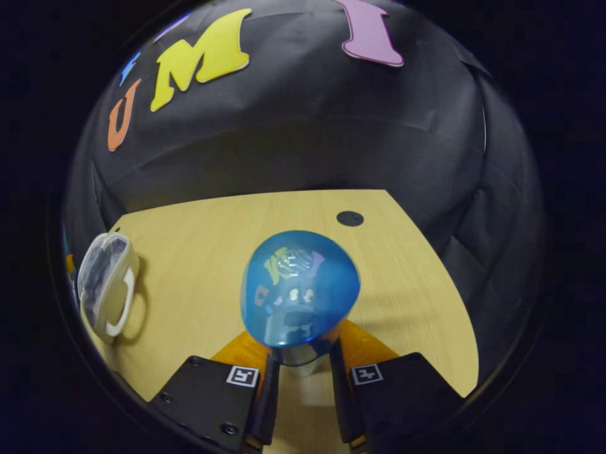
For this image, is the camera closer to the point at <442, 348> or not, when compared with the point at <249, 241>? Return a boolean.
true

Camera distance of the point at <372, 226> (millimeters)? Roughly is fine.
389 millimetres

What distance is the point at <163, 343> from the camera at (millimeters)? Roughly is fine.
169 millimetres

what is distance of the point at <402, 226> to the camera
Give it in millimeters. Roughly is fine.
385 millimetres

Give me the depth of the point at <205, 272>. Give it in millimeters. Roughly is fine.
289 millimetres

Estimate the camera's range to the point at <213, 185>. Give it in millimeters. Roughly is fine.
502 millimetres

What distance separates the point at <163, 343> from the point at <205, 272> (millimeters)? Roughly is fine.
155 millimetres

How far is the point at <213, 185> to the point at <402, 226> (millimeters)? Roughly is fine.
496 millimetres

